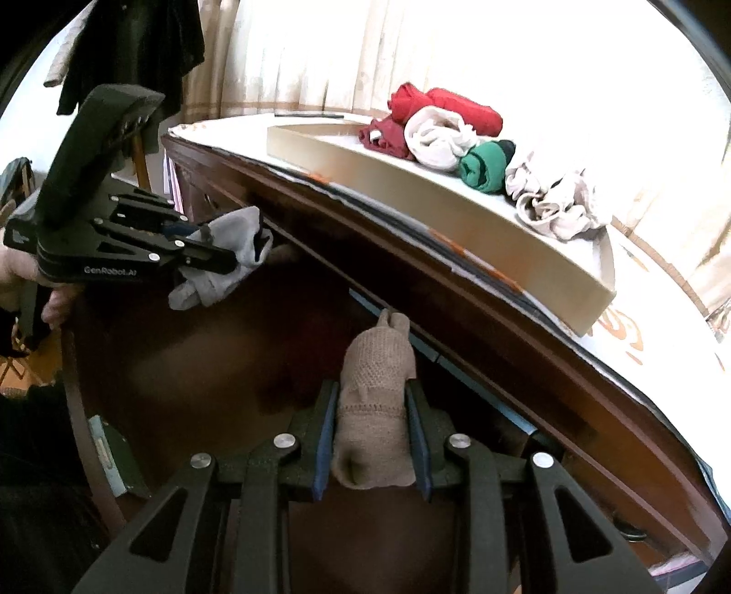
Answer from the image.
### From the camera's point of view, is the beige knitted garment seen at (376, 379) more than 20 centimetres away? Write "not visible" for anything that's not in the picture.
No.

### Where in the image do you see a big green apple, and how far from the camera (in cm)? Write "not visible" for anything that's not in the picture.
not visible

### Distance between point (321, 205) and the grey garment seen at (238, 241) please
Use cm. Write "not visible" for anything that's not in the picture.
6.4 centimetres.

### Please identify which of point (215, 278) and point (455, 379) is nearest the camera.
Point (215, 278).

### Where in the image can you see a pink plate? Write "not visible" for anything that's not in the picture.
not visible

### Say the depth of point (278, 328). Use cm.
28.2 centimetres.

